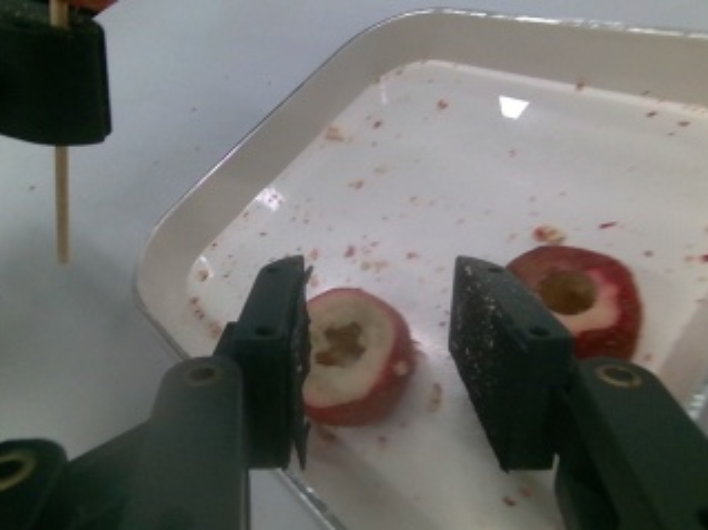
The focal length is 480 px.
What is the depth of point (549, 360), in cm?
6.7
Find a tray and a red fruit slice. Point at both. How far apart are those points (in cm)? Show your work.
Tray: at (482, 127), depth ≈ 15.7 cm
Red fruit slice: at (580, 282), depth ≈ 9.9 cm
Difference in the image plane ≈ 4.9 cm
Depth difference = 15.7 - 9.9 = 5.8 cm
Total distance = √(difference in the image plane² + depth difference²) = √(4.9² + 5.8²) = 7.6 cm
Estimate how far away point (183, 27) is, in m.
0.31
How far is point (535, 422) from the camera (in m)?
0.07
